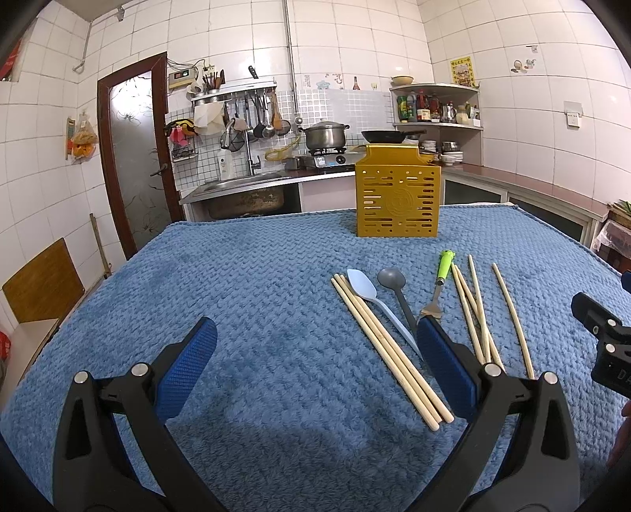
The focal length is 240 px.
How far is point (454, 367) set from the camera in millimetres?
68

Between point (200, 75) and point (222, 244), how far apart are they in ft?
5.13

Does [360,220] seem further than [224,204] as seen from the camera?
No

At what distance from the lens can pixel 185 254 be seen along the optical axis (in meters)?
0.43

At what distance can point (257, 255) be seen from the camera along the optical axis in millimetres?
402

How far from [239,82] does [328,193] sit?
107.3 cm

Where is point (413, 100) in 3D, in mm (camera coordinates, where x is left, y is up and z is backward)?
(-788, 1216, -1576)

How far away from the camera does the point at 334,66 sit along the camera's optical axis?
147.4cm

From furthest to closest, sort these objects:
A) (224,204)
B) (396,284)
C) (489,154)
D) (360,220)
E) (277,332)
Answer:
(489,154)
(224,204)
(360,220)
(396,284)
(277,332)

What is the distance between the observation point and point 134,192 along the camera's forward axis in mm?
1469

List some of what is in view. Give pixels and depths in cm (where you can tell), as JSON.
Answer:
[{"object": "wooden chair", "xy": [40, 284]}, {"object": "blue cloth", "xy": [256, 276], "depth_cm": 34.2}, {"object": "sink", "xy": [239, 183]}, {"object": "grey spoon", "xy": [392, 281], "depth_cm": 28.3}, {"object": "yellow slotted utensil holder", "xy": [397, 202], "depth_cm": 40.0}, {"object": "green handle", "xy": [444, 272], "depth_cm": 29.1}]

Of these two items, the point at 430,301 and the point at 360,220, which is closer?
the point at 430,301

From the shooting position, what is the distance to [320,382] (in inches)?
7.00

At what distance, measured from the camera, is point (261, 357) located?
0.20 m

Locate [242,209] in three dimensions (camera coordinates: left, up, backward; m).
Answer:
(0.386, 0.220, -1.249)

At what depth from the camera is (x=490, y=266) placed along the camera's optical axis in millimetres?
299

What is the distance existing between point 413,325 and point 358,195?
10.06 inches

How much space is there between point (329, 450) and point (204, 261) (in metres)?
0.36
